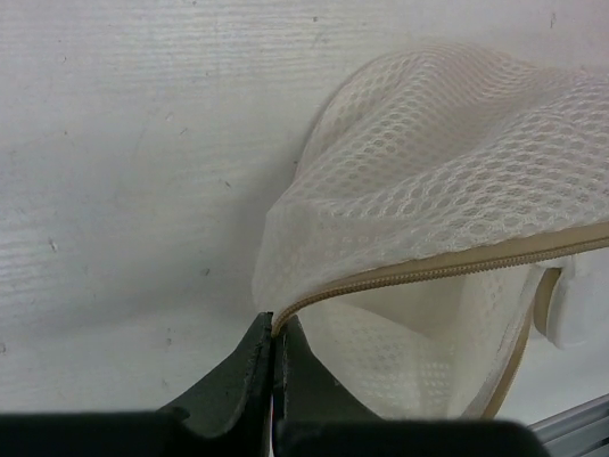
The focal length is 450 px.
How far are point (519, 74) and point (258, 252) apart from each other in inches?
6.39

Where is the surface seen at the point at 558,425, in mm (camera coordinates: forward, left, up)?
(326, -193, -149)

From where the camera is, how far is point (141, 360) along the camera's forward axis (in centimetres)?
19.6

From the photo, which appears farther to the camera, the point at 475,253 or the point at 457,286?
the point at 457,286

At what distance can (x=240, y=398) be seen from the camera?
78mm

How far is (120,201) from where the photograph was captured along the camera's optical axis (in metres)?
0.177

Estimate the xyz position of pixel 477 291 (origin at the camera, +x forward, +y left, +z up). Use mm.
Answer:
(238, -94, -34)

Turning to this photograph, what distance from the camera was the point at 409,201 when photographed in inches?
5.11

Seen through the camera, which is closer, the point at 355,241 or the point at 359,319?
the point at 355,241

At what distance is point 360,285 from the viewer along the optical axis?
0.398 ft

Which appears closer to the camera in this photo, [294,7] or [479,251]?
[479,251]

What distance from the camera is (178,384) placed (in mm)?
206

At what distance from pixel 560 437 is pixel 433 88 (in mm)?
291

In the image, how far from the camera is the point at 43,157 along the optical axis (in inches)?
6.47

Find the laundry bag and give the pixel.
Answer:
(450, 162)

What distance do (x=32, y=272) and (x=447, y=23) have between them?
21.2cm

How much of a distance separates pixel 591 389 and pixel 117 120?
374 millimetres

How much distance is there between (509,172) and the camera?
0.435 ft
